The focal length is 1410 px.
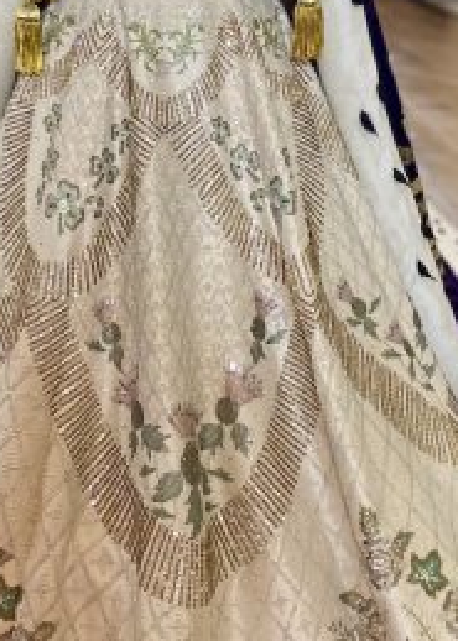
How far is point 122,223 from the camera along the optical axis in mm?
1730

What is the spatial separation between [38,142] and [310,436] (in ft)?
1.70

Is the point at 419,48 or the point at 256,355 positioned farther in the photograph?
the point at 419,48

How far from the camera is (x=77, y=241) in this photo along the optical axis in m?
1.72

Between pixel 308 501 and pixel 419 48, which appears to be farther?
pixel 419 48

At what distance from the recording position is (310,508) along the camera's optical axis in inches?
64.1

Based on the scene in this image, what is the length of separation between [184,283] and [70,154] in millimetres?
233

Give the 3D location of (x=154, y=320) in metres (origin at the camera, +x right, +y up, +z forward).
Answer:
(-0.09, 0.00, 1.66)

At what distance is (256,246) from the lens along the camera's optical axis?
5.58ft

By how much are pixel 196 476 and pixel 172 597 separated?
139mm

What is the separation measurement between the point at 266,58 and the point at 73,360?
481 millimetres

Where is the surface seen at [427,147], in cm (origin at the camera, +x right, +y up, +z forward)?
(84, 74, 600)

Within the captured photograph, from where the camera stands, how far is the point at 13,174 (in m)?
1.80

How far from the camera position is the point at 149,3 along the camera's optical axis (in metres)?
1.82

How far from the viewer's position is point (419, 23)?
35.9 ft

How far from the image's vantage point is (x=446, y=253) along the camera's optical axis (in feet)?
12.3

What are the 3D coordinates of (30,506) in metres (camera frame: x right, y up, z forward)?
(-0.23, -0.22, 1.66)

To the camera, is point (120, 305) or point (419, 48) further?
point (419, 48)

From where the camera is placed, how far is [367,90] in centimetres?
193

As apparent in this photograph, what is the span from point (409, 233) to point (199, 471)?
0.51 m

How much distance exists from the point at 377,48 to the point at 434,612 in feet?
2.64
